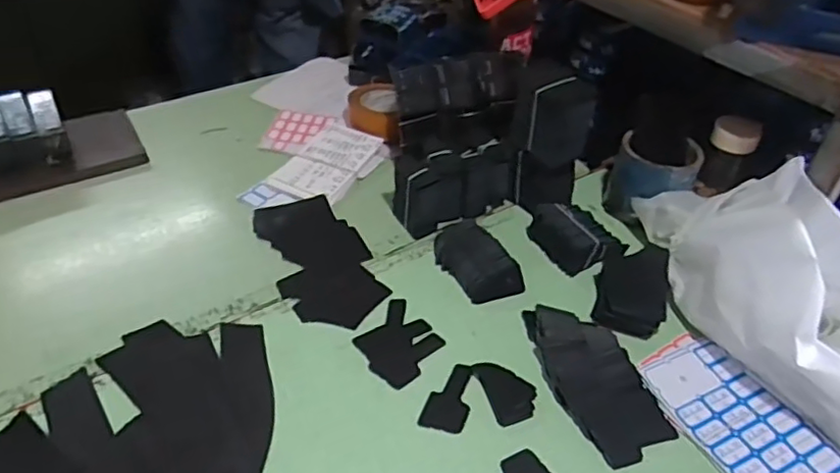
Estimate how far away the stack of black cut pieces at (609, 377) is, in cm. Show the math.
Endpoints: (539, 304), (638, 463)
Actual span ≈ 20.3 cm
Apparent span = √((638 - 539)² + (463 - 304)²) = 187 px
Focal length ≈ 620 px
Distance from the camera = focal length · actual span / apparent span = 620 · 20.3 / 187 = 67.3 cm
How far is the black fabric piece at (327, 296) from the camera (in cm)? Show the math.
Endpoints: (282, 298), (389, 289)
Actual span ≈ 13.2 cm
Apparent span = √((389 - 282)² + (298 - 289)²) = 107 px
Distance from the camera = focal length · actual span / apparent span = 620 · 13.2 / 107 = 76.5 cm
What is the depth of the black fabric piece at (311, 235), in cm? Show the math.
Endpoints: (253, 231), (357, 231)
Actual span ≈ 14.0 cm
Apparent span = 357 - 253 = 104 px
Distance from the camera = focal length · actual span / apparent span = 620 · 14.0 / 104 = 83.5 cm
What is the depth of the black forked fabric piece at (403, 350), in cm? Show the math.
Endpoints: (424, 320), (373, 373)
Actual span ≈ 8.4 cm
Apparent span = √((424 - 373)² + (373 - 320)²) = 74 px
Distance from the camera = focal length · actual span / apparent span = 620 · 8.4 / 74 = 70.4 cm
